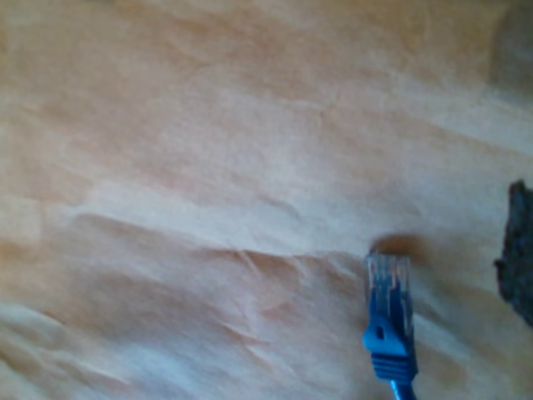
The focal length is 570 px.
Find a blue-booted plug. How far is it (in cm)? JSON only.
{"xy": [389, 316], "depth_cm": 15.9}
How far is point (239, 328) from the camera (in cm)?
20.5
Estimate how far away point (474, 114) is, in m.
0.132
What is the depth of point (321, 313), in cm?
18.8
